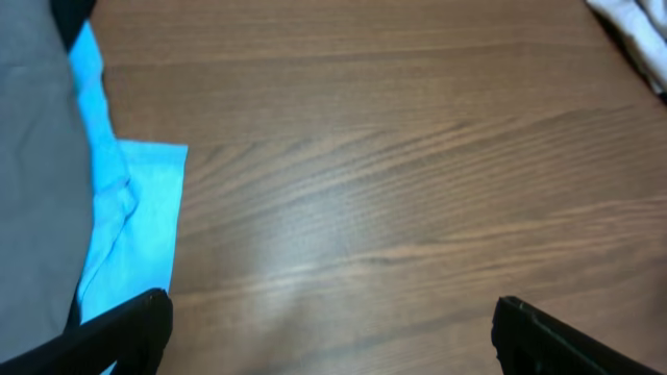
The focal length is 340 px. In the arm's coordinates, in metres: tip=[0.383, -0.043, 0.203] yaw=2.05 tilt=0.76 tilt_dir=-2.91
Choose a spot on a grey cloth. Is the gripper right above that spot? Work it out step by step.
Grey cloth: pixel (45, 161)
Spot straight below the gripper: (277, 290)
Gap right in the picture ≈ -0.177 m
Gap up in the picture ≈ 0.090 m
Picture right, in the arm's axes = (cos(yaw), sin(yaw)) = (cos(2.05), sin(2.05)) = (-0.461, 0.887)
Picture up, in the arm's axes = (-sin(yaw), cos(yaw)) = (-0.887, -0.461)
Move = gap right × picture right + gap up × picture up = -0.177 × (-0.461, 0.887) + 0.090 × (-0.887, -0.461) = (0.002, -0.198) m
New position = tip + move = (0.383, -0.043) + (0.002, -0.198) = (0.385, -0.241) m
Distance to move = √(0.002² + (-0.198)²) = 0.198 m
Lined up (within 0.02 m)? 0.198 ≥ 0.02, so no
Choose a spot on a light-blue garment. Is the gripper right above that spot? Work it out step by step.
Light-blue garment: pixel (138, 167)
Spot straight below the gripper: (277, 290)
Gap right in the picture ≈ -0.125 m
Gap up in the picture ≈ 0.100 m
Picture right, in the arm's axes = (cos(yaw), sin(yaw)) = (cos(2.05), sin(2.05)) = (-0.461, 0.887)
Picture up, in the arm's axes = (-sin(yaw), cos(yaw)) = (-0.887, -0.461)
Move = gap right × picture right + gap up × picture up = -0.125 × (-0.461, 0.887) + 0.100 × (-0.887, -0.461) = (-0.031, -0.157) m
New position = tip + move = (0.383, -0.043) + (-0.031, -0.157) = (0.352, -0.200) m
Distance to move = √((-0.031)² + (-0.157)²) = 0.160 m
Lined up (within 0.02 m)? 0.160 ≥ 0.02, so no
